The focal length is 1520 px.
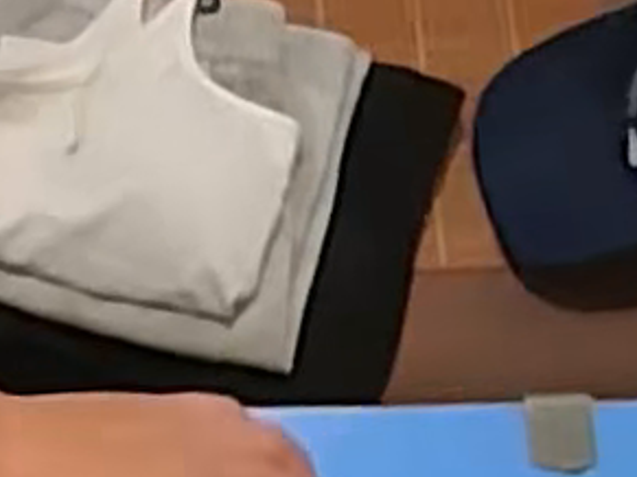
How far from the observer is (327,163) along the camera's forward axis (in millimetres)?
967

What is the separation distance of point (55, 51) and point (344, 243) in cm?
21.7

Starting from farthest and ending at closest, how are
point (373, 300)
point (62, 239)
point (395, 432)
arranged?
1. point (373, 300)
2. point (62, 239)
3. point (395, 432)

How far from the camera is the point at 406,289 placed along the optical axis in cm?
98.3

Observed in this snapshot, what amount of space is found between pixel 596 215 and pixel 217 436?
575mm

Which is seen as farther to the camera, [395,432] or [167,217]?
[167,217]

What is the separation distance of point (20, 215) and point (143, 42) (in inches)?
5.41

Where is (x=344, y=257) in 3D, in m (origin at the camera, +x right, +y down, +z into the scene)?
(0.016, 0.012, 0.963)

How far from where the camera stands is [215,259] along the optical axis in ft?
2.93

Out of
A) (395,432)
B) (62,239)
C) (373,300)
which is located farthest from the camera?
(373,300)

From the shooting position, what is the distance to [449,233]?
1004 mm

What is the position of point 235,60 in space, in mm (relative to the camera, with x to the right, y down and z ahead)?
(-52, -111, 951)

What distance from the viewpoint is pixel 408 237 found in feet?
3.26

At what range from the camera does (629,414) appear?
0.60m

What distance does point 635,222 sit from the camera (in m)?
1.02

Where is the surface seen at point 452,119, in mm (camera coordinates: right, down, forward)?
(86, -78, 1019)

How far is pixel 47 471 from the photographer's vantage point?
47.1cm

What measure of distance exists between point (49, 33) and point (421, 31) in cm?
28.4

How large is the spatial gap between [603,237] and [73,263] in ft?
1.17

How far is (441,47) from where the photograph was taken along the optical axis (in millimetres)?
1093

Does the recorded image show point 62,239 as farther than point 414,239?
No

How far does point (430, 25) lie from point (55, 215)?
1.126ft
